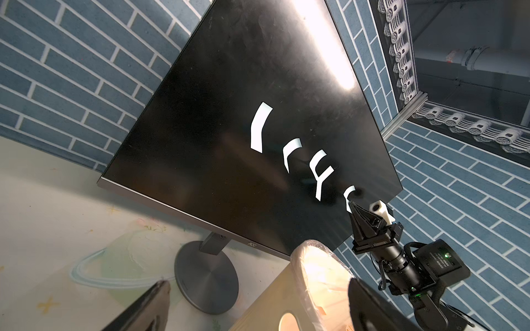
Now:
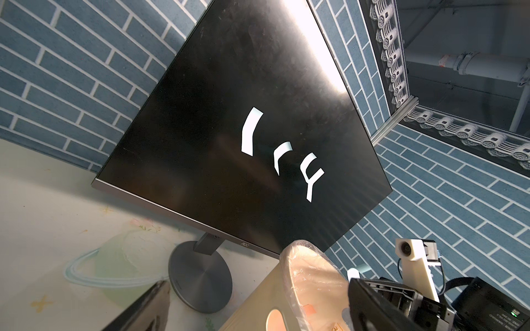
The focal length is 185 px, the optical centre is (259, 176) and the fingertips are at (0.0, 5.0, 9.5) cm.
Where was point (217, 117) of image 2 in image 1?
[225, 113]
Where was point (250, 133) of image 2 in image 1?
[259, 129]
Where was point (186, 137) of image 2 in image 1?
[193, 135]
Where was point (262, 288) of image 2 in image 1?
[272, 290]
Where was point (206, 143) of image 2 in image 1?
[213, 140]
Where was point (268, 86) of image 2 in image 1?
[278, 80]
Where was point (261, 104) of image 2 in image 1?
[271, 98]
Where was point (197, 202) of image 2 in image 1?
[203, 201]
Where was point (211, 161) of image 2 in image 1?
[217, 159]
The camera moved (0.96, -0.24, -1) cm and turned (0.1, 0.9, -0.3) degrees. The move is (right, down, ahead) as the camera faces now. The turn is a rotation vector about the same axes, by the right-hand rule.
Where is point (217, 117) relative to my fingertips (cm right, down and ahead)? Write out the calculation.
Match in image 1: (225, 113)
Lens distortion: small
With the camera's turn undone = (225, 113) rotated by (-0.1, -0.9, 0.3) degrees = (222, 113)
Shift in x = 222 - 217 = 5 px, too small to triangulate
Depth by eye: about 26.9 cm
Right of the camera: about -6.0 cm
Down from the camera: about -8.0 cm
From the fingertips = (right, down, depth) - fingertips = (-6.0, -8.0, 26.9) - (0.0, 5.0, 9.5) = (-6.0, -13.0, 17.4) cm
Is that point where the fingertips would close? no
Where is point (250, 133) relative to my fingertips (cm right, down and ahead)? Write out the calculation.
Match in image 1: (259, 129)
Lens distortion: small
With the camera's turn undone = (259, 129) rotated by (-0.1, -0.9, 0.3) degrees = (256, 129)
Shift in x = 256 - 250 = 6 px, too small to triangulate
Depth by eye: about 29.9 cm
Right of the camera: about -1.4 cm
Down from the camera: about -6.5 cm
From the fingertips = (right, down, depth) - fingertips = (-1.4, -6.5, 29.9) - (0.0, 5.0, 9.5) = (-1.4, -11.5, 20.4) cm
Is that point where the fingertips would close? no
